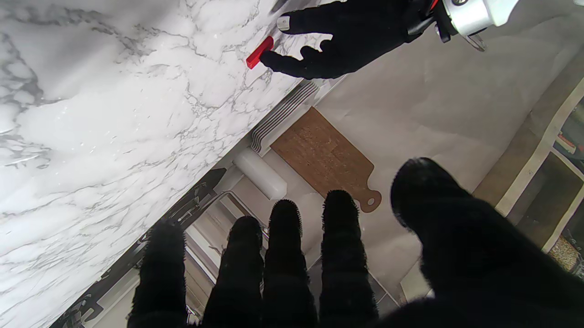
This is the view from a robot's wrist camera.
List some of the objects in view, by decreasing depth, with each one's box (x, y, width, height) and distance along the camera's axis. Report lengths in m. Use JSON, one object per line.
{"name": "wooden cutting board", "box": [271, 108, 111, 105], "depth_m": 0.677}
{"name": "white paper roll", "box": [233, 148, 54, 52], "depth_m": 0.659}

